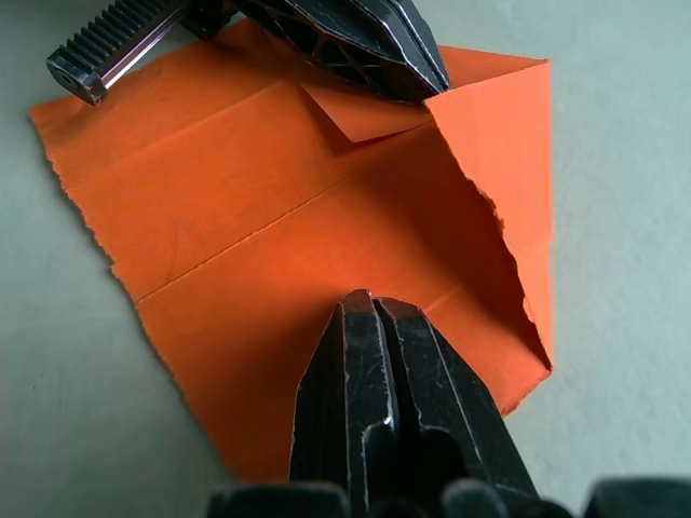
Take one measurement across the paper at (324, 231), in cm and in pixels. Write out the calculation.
Physical size ≈ 12.6 cm
Endpoints: (127, 290), (550, 164)
Size in pixels = √((550 − 127)² + (290 − 164)²) = 441 px
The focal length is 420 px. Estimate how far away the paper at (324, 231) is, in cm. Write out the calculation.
Distance from the camera = focal length × physical size / size in pixels = 420 × 12.6 / 441 = 12.0 cm
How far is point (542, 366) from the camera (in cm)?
10.2
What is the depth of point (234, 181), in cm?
12.2
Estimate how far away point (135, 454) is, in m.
0.093
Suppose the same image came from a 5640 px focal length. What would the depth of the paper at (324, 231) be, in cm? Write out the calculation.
Distance from the camera = focal length × physical size / size in pixels = 5640 × 12.6 / 441 = 161.1 cm
